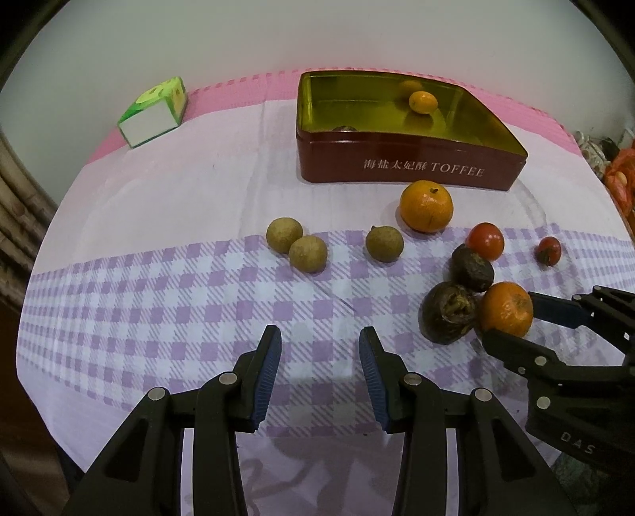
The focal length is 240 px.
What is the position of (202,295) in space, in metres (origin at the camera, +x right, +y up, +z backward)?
(-0.084, -0.019, -0.160)

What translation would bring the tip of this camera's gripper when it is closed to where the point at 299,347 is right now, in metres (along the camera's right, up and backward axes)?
(-0.012, -0.013, -0.013)

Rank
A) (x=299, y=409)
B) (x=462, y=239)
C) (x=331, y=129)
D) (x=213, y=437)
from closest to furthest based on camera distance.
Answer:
1. (x=213, y=437)
2. (x=299, y=409)
3. (x=462, y=239)
4. (x=331, y=129)

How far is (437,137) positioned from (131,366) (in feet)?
0.98

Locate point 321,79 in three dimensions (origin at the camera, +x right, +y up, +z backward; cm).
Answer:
(0.2, 24.6, -24.8)

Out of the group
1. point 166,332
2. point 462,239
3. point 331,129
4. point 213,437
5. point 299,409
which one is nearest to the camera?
point 213,437

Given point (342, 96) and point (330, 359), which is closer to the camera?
point (330, 359)

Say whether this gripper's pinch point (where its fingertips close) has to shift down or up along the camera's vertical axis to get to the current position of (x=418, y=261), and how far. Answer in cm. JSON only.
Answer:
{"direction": "up", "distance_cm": 4.0}

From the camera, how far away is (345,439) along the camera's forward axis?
116 millimetres

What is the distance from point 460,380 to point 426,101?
0.32 meters

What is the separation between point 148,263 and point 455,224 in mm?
265

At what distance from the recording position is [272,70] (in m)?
0.36

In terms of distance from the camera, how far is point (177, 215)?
19.7 centimetres

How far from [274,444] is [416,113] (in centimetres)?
38.6

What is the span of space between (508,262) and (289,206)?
0.19 metres

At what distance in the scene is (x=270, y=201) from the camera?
19.7 cm

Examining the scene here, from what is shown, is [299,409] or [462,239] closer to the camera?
[299,409]

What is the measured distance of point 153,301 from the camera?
15.9 centimetres

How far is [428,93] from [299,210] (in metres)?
0.25

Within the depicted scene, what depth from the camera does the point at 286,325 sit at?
15.0 centimetres

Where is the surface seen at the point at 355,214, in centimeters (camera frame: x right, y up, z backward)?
(2.8, 4.2, -18.7)

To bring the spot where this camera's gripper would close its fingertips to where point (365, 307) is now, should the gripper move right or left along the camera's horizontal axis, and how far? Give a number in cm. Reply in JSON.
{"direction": "right", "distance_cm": 3.0}

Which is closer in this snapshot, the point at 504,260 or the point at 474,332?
the point at 474,332

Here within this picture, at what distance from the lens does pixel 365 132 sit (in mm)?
159

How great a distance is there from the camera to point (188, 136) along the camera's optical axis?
0.27m

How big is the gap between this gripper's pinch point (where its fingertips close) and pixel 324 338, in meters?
0.02

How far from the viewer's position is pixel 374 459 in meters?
0.11
